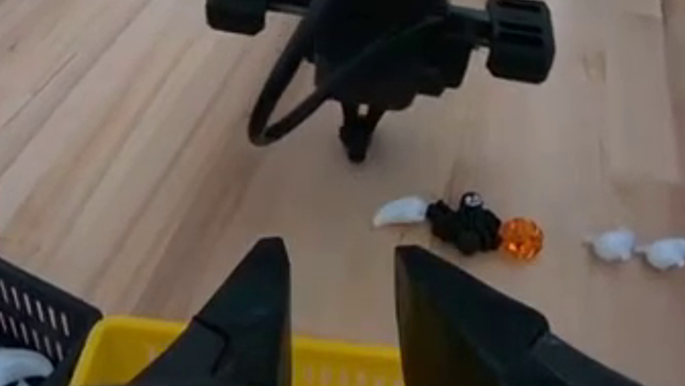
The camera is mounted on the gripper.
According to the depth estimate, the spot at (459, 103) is 17.6 inches from the camera.
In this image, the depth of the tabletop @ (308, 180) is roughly 15.4 inches.
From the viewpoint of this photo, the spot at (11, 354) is 11.5 inches away.
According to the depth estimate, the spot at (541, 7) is 14.2 inches from the camera.
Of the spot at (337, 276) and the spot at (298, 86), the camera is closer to the spot at (337, 276).
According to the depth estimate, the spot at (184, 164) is 15.5 inches from the camera.
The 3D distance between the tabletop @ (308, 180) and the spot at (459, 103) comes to 4.9 inches.
